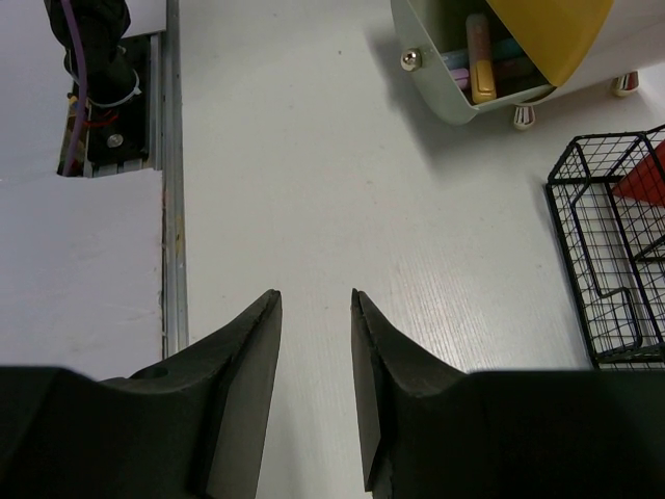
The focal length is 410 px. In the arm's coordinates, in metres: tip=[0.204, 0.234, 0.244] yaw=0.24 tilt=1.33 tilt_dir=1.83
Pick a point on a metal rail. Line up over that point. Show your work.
Metal rail: at (171, 208)
Spot straight below the gripper: (340, 386)
Offset right in the image ~ -0.185 m
Offset up in the image ~ 0.185 m
Image right, in the arm's axes = (cos(yaw), sin(yaw)) = (cos(0.24), sin(0.24)) = (0.971, 0.238)
Image up, in the arm's axes = (-sin(yaw), cos(yaw)) = (-0.238, 0.971)
Move = offset right * image right + offset up * image up = -0.185 * (0.971, 0.238) + 0.185 * (-0.238, 0.971) = (-0.224, 0.136) m
New position = tip + move = (0.204, 0.234) + (-0.224, 0.136) = (-0.020, 0.370) m
Distance to move = sqrt((-0.224)**2 + 0.136**2) = 0.262 m
Lined up before moving (within 0.02 m)? 0.262 >= 0.02, so no
